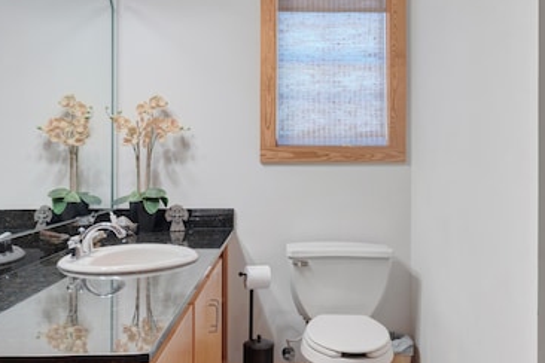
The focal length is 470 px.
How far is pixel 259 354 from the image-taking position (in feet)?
7.52

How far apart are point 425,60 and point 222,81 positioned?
1.08 metres

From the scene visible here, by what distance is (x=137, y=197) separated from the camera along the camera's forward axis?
2473 mm

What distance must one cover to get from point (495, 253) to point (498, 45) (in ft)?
2.26

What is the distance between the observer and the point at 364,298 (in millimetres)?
2324

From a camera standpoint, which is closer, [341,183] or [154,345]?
[154,345]

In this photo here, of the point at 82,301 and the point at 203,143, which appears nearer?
the point at 82,301

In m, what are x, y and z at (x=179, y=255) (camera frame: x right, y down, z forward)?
(-0.34, 0.27, 1.80)

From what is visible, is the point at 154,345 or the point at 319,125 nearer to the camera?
the point at 154,345

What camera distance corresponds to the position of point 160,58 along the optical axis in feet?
8.66

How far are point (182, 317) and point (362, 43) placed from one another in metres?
1.98

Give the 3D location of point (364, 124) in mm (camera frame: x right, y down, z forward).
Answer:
(524, -325, 2647)

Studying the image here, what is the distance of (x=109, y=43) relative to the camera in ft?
8.50

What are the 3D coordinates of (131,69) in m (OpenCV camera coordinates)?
(-0.75, -0.61, 2.65)

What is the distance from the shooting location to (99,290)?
1347mm

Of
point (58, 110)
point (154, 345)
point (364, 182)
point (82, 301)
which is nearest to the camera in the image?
point (154, 345)

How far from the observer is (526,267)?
130 centimetres

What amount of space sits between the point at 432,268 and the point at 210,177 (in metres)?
1.26

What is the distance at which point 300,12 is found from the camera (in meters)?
2.67

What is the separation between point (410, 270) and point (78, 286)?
1.79 meters

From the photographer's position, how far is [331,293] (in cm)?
233

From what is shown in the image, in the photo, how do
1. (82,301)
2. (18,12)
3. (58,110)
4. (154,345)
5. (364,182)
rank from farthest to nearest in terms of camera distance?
(364,182) > (58,110) > (18,12) > (82,301) > (154,345)

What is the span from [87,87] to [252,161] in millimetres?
884
